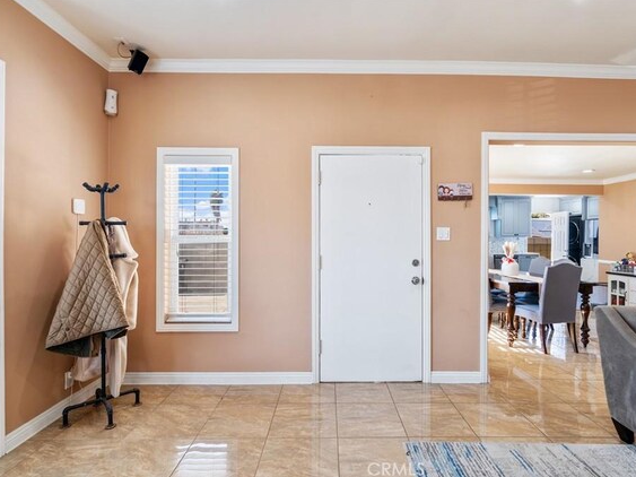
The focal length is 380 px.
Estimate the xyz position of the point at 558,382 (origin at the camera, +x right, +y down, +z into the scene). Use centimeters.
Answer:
(212, 127, 323)

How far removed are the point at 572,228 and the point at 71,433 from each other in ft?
31.5

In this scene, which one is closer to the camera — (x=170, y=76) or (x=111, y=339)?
(x=111, y=339)

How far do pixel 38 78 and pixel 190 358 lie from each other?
2.33 meters

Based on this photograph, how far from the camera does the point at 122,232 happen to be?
2780 millimetres

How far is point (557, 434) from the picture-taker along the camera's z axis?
2.37 meters

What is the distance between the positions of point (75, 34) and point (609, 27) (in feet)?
12.6

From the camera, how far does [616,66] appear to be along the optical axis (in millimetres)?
3119

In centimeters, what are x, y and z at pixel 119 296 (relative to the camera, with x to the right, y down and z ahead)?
(-130, 38, 253)

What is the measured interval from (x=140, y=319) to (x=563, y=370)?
3937 mm

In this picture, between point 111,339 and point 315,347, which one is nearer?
point 111,339

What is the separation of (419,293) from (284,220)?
4.34 feet

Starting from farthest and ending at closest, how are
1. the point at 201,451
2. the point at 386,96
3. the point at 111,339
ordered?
1. the point at 386,96
2. the point at 111,339
3. the point at 201,451

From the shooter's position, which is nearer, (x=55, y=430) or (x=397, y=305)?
(x=55, y=430)

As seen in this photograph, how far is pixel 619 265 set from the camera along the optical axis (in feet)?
19.8

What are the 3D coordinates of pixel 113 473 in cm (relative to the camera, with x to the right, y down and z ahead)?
(-111, 127, 209)

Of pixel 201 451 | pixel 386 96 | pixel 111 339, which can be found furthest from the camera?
pixel 386 96

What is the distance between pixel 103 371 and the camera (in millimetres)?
2732

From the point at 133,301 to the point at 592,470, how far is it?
3095 mm

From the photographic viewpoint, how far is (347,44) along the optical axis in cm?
292

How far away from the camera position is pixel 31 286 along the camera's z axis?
96.8 inches

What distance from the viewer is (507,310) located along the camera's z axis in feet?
14.5

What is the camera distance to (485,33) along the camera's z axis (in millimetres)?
2691
